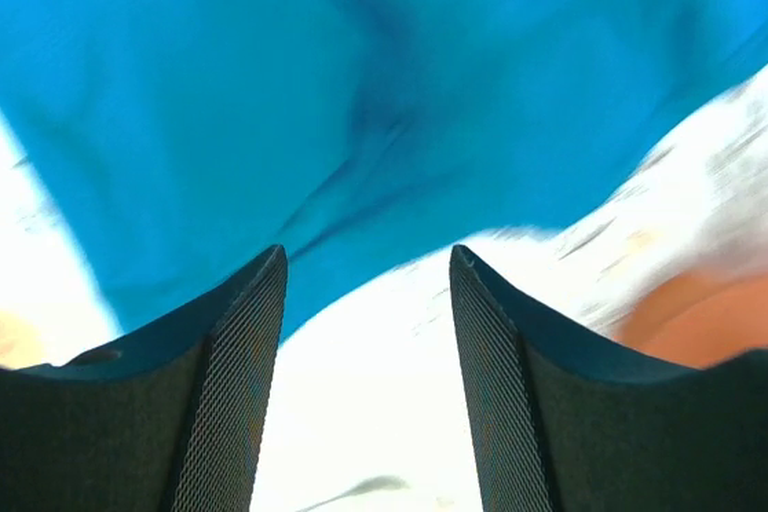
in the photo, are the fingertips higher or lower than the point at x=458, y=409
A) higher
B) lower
A
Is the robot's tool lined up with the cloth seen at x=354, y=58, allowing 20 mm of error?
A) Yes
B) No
A
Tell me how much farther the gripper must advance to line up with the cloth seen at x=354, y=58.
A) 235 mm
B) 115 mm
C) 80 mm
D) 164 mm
C
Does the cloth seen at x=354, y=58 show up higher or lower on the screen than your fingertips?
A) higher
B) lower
A
